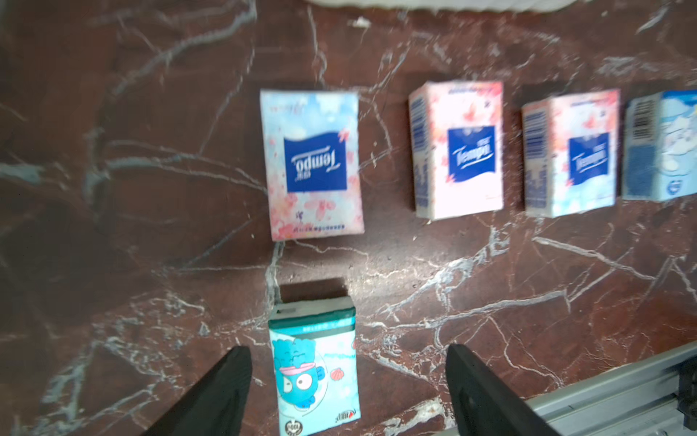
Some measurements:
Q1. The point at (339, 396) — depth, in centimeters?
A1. 15.3 centimeters, roughly.

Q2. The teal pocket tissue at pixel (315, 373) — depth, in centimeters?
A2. 14.7 centimeters, roughly.

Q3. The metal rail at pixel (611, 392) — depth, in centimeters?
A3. 23.7 centimeters, roughly.

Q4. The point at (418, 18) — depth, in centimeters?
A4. 15.9 centimeters, roughly.

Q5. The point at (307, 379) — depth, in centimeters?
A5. 14.7 centimeters, roughly.

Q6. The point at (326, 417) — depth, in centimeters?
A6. 15.3 centimeters, roughly.

